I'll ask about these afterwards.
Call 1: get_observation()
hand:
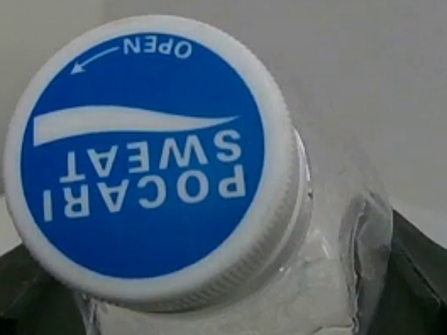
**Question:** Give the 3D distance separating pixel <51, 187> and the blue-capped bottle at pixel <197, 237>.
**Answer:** 1.6cm

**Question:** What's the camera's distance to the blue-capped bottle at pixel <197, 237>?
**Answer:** 6.6cm

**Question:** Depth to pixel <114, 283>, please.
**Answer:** 6.7cm

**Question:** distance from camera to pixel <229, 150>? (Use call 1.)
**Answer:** 6.6cm

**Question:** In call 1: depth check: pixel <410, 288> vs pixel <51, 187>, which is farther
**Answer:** pixel <410, 288>

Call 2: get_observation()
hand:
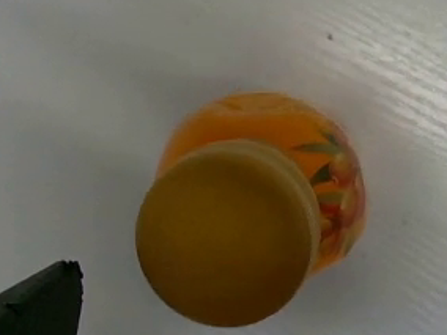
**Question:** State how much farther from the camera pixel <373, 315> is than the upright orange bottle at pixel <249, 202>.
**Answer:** 11.5cm

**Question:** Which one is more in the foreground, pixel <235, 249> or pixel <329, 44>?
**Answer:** pixel <235, 249>

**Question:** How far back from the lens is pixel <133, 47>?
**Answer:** 25.0cm

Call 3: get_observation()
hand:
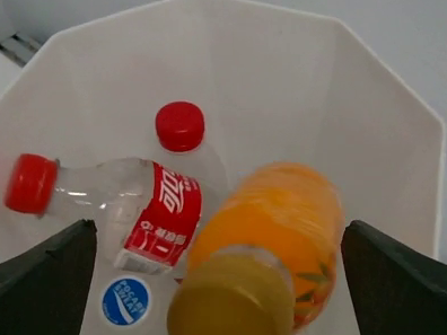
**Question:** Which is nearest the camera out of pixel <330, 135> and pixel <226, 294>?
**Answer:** pixel <226, 294>

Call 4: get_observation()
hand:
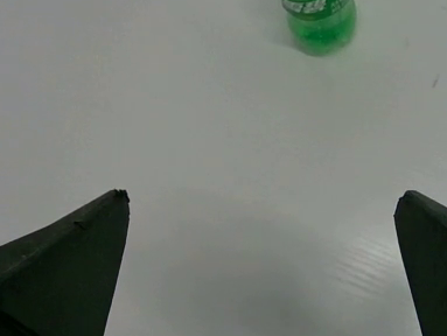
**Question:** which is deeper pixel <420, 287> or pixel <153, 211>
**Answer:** pixel <153, 211>

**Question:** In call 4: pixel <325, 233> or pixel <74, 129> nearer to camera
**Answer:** pixel <325, 233>

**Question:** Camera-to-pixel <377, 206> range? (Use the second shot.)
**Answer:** 23.7cm

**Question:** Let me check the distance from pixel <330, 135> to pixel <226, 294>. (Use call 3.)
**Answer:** 17.7cm

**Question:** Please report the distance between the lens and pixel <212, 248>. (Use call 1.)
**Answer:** 6.5cm

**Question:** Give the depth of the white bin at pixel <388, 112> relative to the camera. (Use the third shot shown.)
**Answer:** 23.1cm

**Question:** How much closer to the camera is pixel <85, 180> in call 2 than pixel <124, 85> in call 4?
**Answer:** 21.8cm

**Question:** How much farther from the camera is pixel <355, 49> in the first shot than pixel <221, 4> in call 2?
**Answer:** 40.3cm

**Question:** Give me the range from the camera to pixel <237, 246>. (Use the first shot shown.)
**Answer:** 6.5cm

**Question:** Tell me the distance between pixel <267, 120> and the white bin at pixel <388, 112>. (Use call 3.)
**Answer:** 10.0cm

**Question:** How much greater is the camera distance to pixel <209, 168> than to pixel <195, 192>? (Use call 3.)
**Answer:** 4.2cm

